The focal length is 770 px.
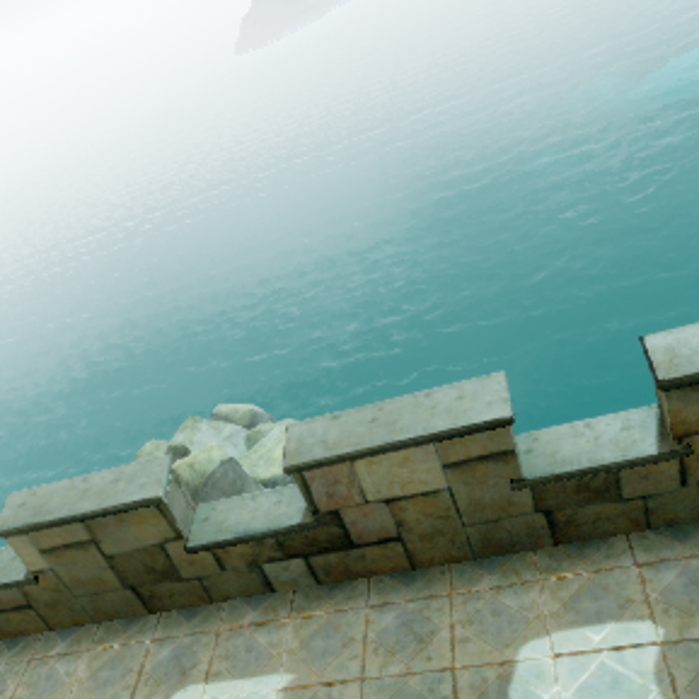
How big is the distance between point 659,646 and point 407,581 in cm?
263

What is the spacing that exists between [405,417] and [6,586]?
5.56 m

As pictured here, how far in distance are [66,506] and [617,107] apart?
82733 millimetres

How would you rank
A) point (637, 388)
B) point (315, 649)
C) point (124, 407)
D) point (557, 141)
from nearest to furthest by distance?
point (315, 649) → point (637, 388) → point (124, 407) → point (557, 141)

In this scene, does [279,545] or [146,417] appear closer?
[279,545]

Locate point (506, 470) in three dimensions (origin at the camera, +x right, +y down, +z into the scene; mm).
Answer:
(1538, 1245, 7814)

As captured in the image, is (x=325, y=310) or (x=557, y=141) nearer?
(x=325, y=310)

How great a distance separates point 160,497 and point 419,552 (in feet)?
9.60

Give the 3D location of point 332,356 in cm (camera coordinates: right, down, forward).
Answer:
(-152, 87, 6015)

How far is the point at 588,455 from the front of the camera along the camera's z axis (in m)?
7.78

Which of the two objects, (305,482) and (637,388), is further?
(637,388)

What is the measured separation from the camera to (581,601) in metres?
7.50

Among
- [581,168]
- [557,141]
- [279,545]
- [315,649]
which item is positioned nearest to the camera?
[315,649]

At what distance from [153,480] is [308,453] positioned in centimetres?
189

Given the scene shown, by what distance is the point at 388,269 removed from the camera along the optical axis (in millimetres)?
80142

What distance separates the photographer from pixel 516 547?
8.31 meters

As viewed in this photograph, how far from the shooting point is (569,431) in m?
8.09

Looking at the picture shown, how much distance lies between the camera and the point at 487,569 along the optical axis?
8259 mm

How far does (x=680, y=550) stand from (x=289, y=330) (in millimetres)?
66760

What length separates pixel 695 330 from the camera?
24.6 feet

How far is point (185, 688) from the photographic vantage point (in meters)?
8.02

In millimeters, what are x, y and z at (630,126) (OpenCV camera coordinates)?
(25387, -19708, 79034)

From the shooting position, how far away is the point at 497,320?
63.1 m
